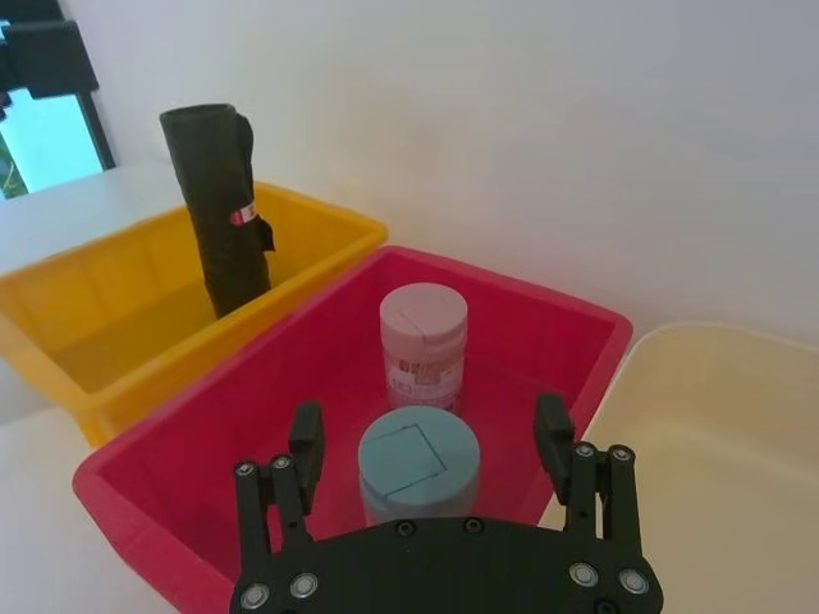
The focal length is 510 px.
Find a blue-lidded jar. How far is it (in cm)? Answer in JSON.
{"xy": [419, 464], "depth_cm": 19.3}
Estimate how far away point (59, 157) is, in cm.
88.3
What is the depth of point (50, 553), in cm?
25.2
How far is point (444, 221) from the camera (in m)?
0.426
